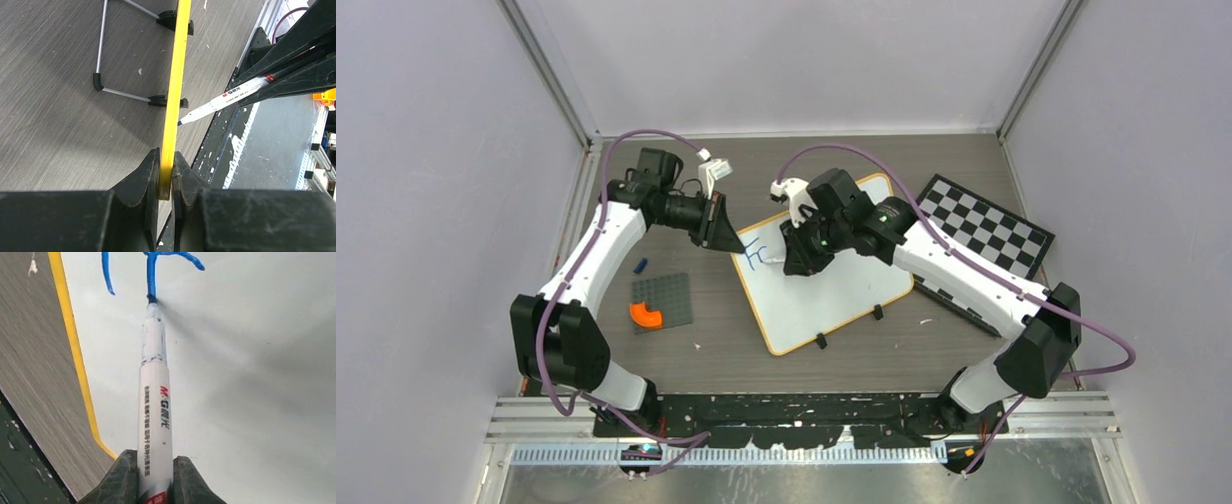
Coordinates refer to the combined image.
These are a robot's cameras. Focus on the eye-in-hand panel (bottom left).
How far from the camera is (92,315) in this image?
0.645 ft

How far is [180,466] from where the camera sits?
0.420 ft

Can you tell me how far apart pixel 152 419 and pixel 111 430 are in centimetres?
17.6

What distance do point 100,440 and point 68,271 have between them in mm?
174

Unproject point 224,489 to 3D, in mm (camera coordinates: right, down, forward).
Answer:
(35, 70, 260)

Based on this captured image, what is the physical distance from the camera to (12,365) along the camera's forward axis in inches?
15.53

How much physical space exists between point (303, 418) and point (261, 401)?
1.8 centimetres

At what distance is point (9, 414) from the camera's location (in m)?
0.398

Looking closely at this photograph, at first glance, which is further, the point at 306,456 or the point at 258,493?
the point at 258,493

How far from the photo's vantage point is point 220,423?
0.666ft

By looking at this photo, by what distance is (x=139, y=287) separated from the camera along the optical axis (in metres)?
0.160

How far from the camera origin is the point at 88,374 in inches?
9.77

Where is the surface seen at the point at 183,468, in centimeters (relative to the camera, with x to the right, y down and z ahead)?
(0.5, 2.7, 12.5)

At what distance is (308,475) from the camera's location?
0.190m

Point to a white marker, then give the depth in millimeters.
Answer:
(154, 393), 133 millimeters

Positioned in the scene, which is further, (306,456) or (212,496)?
(306,456)

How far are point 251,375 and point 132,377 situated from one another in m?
0.078

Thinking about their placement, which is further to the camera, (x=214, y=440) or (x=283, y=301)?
(x=214, y=440)
